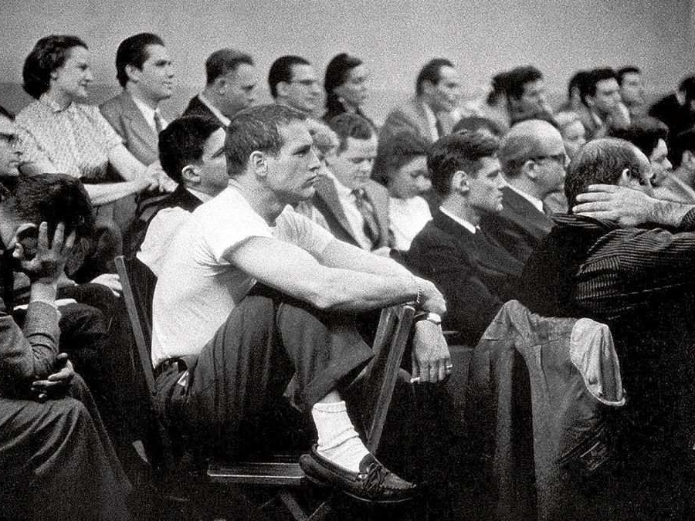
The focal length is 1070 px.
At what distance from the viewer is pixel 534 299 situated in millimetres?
2822

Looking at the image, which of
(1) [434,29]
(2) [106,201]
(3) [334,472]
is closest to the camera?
(3) [334,472]

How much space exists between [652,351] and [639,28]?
239cm

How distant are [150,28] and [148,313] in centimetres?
120

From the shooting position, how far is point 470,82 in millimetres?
5678

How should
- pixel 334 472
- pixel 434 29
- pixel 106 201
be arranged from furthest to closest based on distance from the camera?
pixel 434 29, pixel 106 201, pixel 334 472

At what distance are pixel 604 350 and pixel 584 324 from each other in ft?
0.27

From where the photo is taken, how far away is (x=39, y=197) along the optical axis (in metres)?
2.61

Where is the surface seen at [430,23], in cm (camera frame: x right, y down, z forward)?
(35, -101, 455)

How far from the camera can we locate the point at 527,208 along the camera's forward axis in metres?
3.81

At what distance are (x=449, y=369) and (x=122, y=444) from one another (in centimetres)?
95

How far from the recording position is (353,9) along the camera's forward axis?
443 cm

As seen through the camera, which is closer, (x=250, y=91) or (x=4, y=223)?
(x=4, y=223)

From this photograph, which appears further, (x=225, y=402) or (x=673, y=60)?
(x=673, y=60)

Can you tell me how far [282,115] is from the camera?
2.83 meters

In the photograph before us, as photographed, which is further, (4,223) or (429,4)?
(429,4)

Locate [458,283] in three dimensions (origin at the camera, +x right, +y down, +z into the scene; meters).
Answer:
(0.35, 0.07, 3.37)

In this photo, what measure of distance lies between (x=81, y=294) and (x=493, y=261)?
1.33m

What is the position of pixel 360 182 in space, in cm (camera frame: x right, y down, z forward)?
(5, -33, 456)

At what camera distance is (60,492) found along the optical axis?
8.58ft

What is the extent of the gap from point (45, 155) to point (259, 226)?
1.20 metres

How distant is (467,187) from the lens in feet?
11.9

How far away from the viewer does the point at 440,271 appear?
11.1 feet
